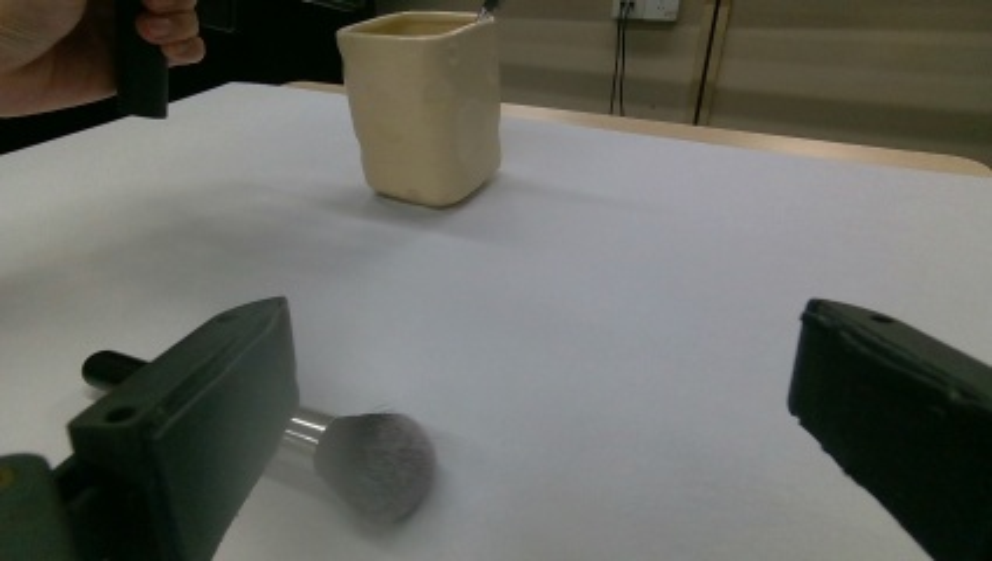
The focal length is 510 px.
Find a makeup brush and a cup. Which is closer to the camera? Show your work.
Makeup brush: at (373, 449), depth ≈ 15.8 cm
Cup: at (422, 64), depth ≈ 28.3 cm
Comparison: 15.8 < 28.3
Closer to the camera: makeup brush
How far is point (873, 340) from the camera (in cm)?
7.6
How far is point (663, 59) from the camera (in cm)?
139.8
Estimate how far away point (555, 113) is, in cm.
56.2
